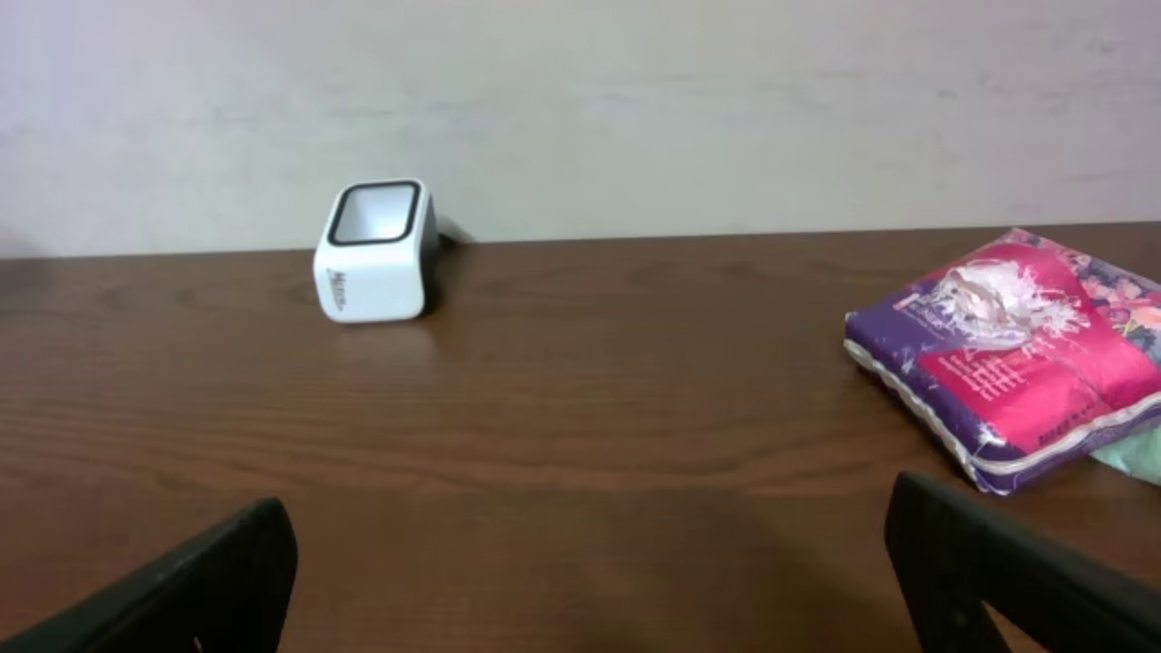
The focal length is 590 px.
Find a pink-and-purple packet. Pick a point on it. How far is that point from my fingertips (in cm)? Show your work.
Where the fingertips would meet: pixel (573, 540), depth ≈ 9.5 cm
Pink-and-purple packet: pixel (1013, 343), depth ≈ 29.4 cm
Forward = object depth − fingertip depth = 29.4 − 9.5 = 19.9 cm
Right of the fingertips ≈ 22.1 cm
Down from the fingertips ≈ -2.5 cm
Distance = √(forward² + right² + down²) = √(19.9² + 22.1² + (-2.5)²) = 29.8 cm
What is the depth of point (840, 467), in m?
0.322
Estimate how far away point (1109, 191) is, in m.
0.548
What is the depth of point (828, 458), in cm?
32.9
